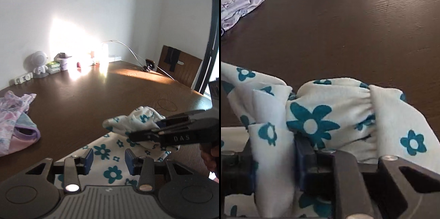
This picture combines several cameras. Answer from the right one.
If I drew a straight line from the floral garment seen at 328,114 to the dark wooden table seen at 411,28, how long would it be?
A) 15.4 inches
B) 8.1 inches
B)
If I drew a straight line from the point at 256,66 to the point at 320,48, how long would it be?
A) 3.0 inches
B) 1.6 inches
A)
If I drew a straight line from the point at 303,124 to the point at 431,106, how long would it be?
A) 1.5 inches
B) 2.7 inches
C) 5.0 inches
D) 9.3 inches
C)
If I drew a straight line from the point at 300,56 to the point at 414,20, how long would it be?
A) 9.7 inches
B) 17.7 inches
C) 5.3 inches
C)
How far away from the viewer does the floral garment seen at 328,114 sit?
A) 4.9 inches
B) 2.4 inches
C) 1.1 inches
A)
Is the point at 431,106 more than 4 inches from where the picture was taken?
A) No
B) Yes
B)
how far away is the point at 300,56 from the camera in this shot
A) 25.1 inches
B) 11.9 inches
B)
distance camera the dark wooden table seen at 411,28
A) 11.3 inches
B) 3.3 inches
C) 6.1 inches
A)
